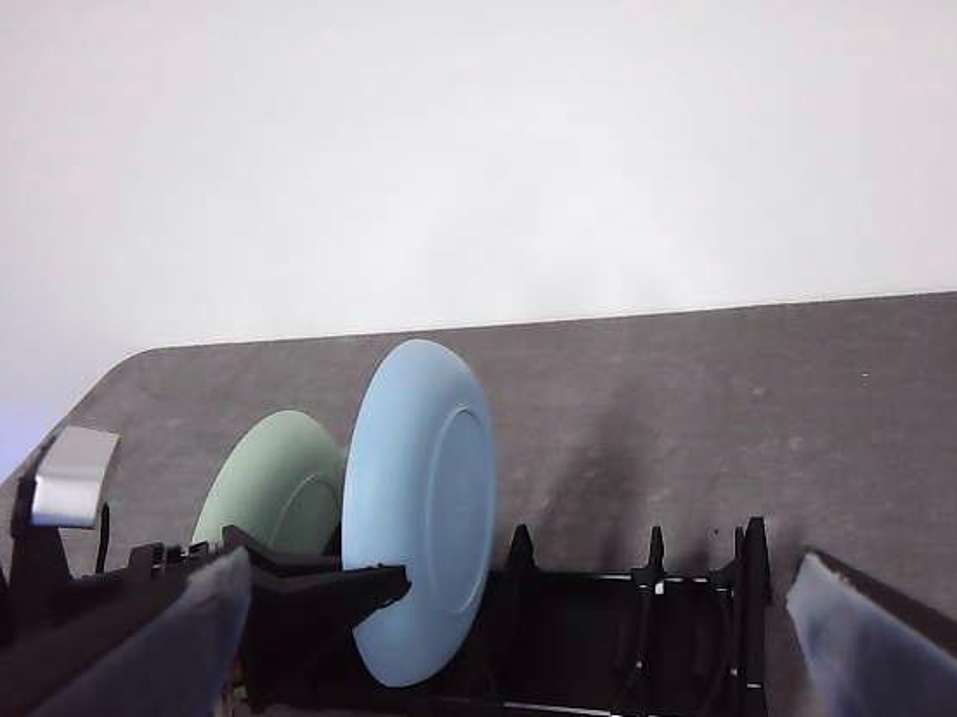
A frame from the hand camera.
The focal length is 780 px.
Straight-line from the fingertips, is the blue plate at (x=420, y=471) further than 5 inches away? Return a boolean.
true
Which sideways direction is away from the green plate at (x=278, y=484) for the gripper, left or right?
right
